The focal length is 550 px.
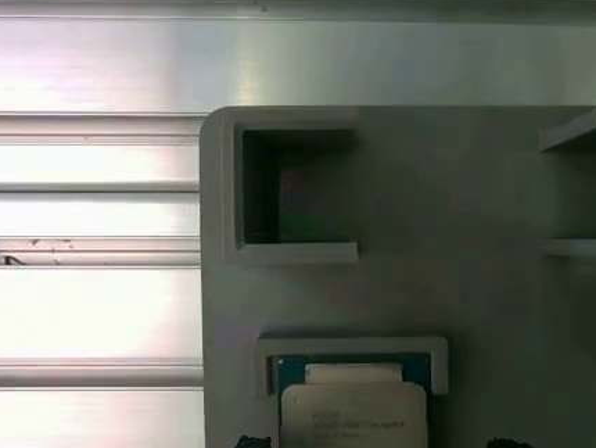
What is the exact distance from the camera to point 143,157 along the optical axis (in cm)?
18.2

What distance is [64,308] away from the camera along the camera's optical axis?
183mm

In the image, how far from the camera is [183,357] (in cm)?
18.0

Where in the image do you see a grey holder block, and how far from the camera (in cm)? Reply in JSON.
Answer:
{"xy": [501, 294], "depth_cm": 16.9}

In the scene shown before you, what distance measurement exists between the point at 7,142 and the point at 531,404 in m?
0.189

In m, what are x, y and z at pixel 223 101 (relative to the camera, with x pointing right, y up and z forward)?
(-0.023, 0.039, 0.180)

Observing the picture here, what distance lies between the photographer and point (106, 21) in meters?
0.182

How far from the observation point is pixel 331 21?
0.178 metres

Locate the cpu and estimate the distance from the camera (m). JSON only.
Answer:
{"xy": [352, 440], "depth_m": 0.156}

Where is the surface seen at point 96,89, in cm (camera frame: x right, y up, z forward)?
(-6.4, 4.3, 18.3)

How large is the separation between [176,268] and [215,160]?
37 millimetres

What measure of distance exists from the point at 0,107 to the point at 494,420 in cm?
18.7

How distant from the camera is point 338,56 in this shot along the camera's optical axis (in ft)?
0.582

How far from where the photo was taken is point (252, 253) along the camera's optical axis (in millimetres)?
135

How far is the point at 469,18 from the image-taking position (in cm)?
17.6

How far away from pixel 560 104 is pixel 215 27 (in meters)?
0.114
